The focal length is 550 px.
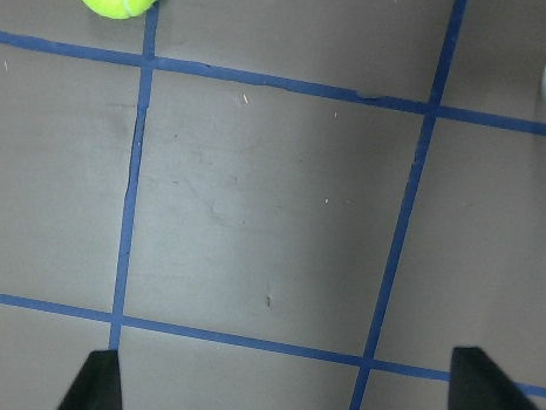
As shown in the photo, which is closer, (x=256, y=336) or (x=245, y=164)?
(x=245, y=164)

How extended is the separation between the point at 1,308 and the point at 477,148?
0.456 m

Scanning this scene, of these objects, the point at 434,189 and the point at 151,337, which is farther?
the point at 151,337

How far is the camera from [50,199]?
0.483 metres

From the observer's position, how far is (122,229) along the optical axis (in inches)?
19.26

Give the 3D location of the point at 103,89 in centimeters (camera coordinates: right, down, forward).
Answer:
(-14.3, -9.8, 46.1)

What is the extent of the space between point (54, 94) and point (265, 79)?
180 millimetres

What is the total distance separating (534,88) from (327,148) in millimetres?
175

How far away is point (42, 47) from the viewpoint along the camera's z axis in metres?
0.453

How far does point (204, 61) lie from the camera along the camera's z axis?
45.7 cm

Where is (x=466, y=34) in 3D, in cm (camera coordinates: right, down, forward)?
(15.5, -13.7, 45.4)

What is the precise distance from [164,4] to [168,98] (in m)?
0.075

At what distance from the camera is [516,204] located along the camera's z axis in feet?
1.595

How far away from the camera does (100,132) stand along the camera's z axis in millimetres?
470

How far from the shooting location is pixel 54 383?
1.725ft

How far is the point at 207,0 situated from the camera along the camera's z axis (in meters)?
0.446

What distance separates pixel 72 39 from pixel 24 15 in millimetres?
43

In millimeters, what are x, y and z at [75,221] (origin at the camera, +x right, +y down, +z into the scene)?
(-179, 15, 488)

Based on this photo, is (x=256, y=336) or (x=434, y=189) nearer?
(x=434, y=189)

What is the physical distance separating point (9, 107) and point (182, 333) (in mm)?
254

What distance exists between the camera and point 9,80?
0.458 meters
